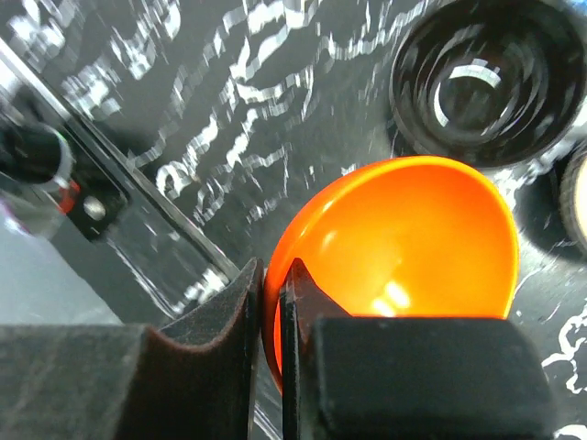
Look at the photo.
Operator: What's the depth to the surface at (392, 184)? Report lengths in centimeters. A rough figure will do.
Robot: 15 centimeters.
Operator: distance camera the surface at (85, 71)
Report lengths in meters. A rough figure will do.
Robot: 0.38 meters.
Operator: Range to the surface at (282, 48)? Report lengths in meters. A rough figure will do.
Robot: 0.31 meters.
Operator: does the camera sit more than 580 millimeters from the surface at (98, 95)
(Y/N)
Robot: N.
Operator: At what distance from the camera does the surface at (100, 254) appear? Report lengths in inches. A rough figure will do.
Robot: 15 inches.
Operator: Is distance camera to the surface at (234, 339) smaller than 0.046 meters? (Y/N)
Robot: N.
